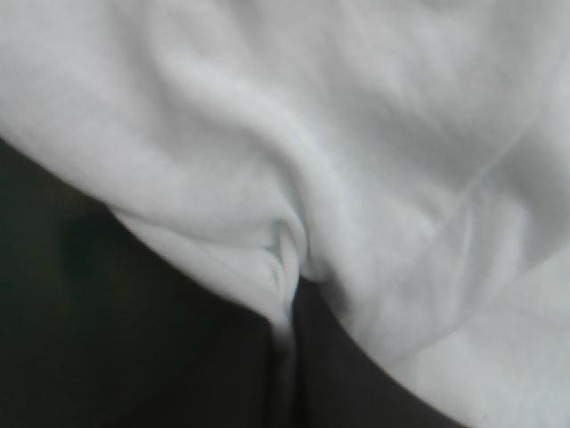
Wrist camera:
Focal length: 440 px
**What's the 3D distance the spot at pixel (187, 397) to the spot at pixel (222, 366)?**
1.0 cm

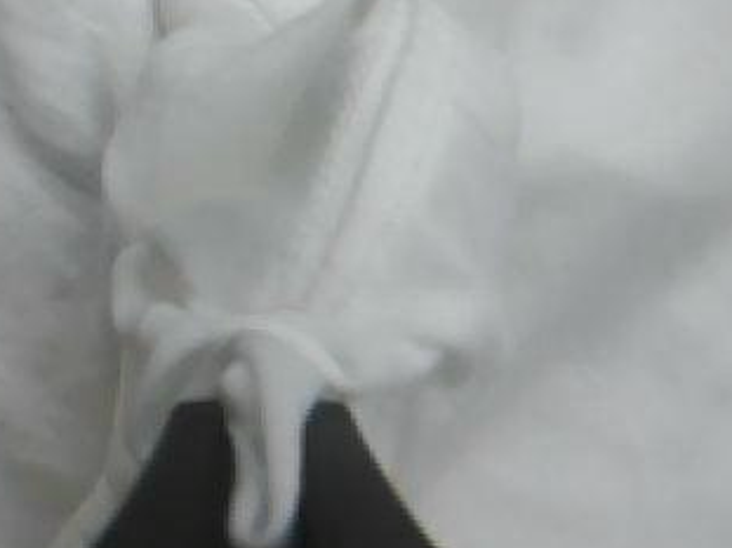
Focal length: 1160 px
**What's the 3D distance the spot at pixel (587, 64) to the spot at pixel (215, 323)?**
8.0 cm

